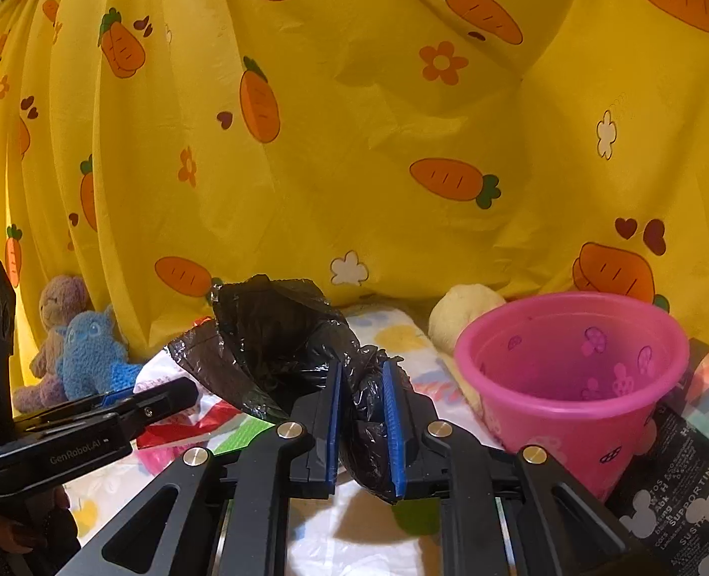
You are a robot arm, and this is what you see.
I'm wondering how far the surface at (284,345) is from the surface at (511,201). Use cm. 54.1 cm
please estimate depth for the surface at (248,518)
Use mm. 45 mm
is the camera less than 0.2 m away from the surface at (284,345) yes
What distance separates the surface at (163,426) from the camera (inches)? 5.6 in
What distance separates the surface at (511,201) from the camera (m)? 0.517 m
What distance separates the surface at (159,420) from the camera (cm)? 13.2 cm
